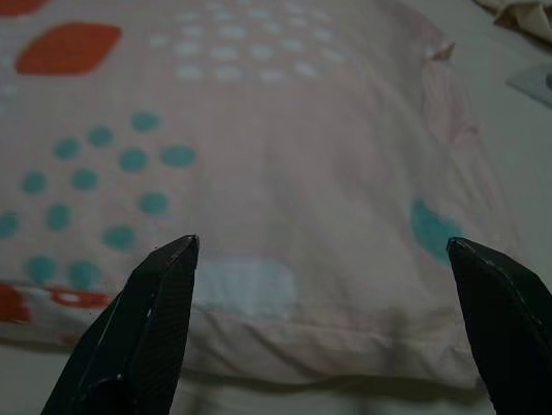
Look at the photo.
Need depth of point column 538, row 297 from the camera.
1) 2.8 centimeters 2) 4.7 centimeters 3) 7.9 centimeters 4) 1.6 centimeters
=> 3
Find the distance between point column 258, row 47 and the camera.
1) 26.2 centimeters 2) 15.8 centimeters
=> 1
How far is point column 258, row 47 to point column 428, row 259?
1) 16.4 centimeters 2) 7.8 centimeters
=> 1
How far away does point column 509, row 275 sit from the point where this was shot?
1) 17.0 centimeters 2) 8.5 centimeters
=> 2
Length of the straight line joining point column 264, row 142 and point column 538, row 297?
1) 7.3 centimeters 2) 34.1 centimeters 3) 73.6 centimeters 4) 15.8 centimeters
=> 4
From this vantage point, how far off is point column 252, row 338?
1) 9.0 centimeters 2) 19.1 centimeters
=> 2
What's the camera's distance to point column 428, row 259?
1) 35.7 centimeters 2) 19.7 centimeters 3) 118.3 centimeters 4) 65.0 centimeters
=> 2
